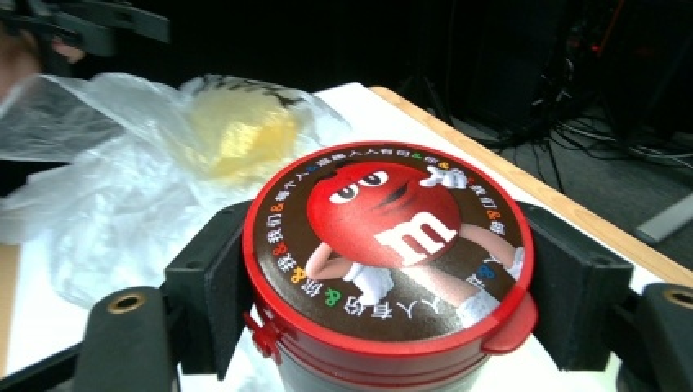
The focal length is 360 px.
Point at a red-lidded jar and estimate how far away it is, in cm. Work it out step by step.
Pixel: (388, 249)
Edges: (247, 268), (532, 264)
Size in the image = sqrt((532 - 247)**2 + (268 - 264)**2) = 285 px
Actual size ~ 4.9 cm
Depth = focal length * actual size / size in the image = 360 * 4.9 / 285 = 6.2 cm
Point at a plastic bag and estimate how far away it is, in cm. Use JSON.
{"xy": [102, 198], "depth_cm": 38.9}
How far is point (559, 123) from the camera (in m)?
1.720
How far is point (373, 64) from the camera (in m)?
1.520
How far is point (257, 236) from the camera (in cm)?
6.7
